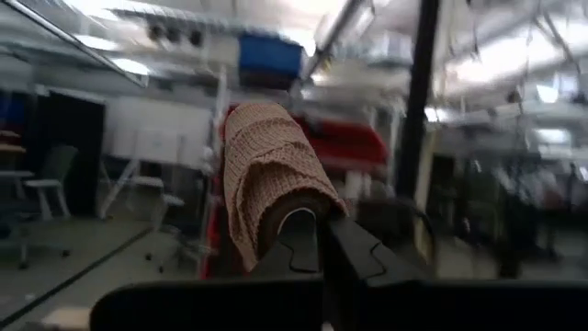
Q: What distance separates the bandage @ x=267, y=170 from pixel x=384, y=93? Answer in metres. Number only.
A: 4.563
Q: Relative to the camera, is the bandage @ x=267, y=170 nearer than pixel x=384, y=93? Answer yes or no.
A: Yes
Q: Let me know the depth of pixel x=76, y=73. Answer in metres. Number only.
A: 4.801
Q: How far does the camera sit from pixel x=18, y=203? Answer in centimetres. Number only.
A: 272.3
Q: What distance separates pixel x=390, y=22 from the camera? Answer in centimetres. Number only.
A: 353.4
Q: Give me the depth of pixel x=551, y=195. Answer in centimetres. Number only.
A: 431.0
